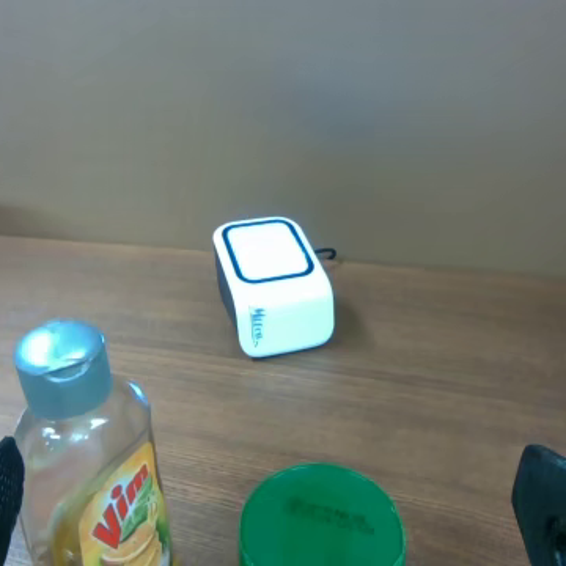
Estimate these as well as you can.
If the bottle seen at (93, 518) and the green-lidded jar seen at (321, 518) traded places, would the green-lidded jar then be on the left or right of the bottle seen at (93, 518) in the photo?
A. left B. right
A. left
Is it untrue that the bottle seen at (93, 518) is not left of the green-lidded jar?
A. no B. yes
B. yes
